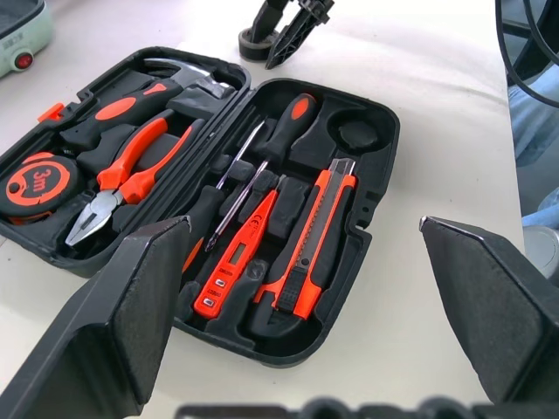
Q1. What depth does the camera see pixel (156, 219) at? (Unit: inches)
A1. About 9.6 in.

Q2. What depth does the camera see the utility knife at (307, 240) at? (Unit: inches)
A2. About 9.3 in.

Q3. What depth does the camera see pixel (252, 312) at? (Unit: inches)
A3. About 8.4 in.

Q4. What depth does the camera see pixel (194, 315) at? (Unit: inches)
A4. About 8.3 in.

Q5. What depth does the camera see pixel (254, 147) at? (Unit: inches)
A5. About 11.8 in.

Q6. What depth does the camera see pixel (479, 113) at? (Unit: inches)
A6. About 13.6 in.

